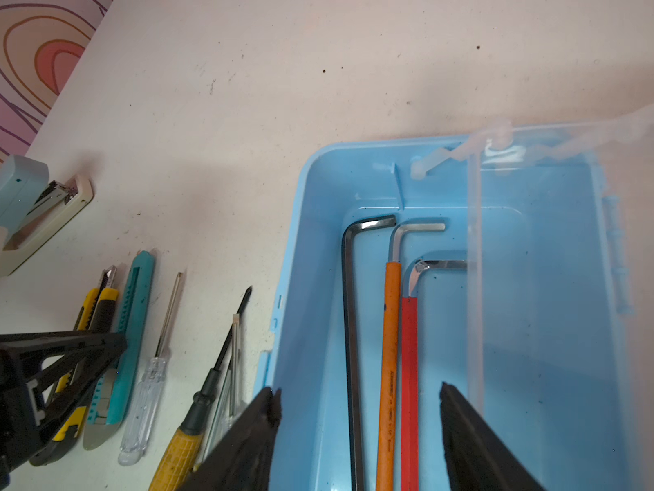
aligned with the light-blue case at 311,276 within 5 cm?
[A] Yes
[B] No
[A]
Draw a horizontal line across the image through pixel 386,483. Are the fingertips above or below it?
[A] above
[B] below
[A]
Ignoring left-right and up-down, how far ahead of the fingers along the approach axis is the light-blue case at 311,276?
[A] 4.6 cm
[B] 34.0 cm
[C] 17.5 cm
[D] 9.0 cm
[D]
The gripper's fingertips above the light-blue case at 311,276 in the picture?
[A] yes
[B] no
[B]
